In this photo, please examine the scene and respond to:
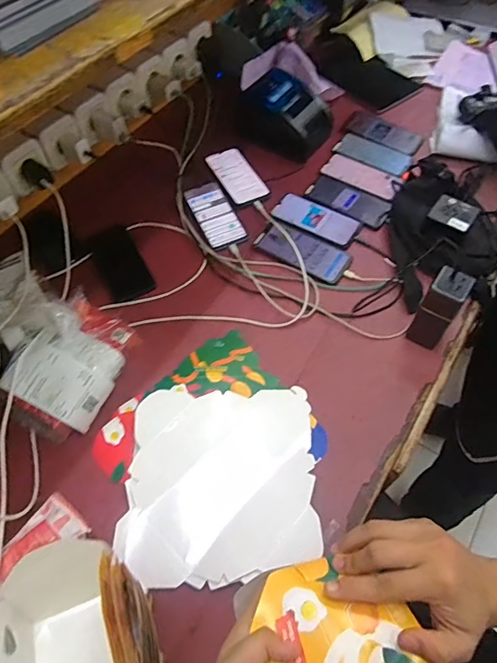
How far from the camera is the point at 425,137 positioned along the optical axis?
1.03 meters

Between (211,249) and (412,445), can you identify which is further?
(211,249)

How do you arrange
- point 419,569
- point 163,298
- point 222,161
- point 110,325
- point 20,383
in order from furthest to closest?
1. point 222,161
2. point 163,298
3. point 110,325
4. point 20,383
5. point 419,569

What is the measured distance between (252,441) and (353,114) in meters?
0.80

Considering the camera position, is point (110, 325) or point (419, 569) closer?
point (419, 569)

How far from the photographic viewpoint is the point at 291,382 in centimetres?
66.5

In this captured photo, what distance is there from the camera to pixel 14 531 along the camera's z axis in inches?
20.72

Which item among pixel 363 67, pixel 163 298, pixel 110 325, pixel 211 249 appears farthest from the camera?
pixel 363 67

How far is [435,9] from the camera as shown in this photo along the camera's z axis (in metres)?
1.24

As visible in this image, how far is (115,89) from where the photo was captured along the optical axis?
2.827ft

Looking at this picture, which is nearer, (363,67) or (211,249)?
(211,249)

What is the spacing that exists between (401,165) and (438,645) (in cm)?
88.3

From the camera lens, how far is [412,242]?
79.6 centimetres

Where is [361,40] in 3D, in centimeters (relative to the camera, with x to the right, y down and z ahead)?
(29.8, -77.1, 116.9)

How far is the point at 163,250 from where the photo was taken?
2.642ft

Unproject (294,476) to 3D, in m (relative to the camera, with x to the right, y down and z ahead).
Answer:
(0.063, 0.197, 0.598)

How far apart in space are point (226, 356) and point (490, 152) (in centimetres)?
71.5

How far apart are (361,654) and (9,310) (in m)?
0.62

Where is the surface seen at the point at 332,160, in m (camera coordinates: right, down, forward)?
(0.180, -0.366, 0.943)

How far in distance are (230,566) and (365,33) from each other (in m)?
1.29

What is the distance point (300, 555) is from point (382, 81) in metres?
1.13

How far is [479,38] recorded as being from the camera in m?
1.22

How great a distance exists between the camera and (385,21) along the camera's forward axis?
1.19 m
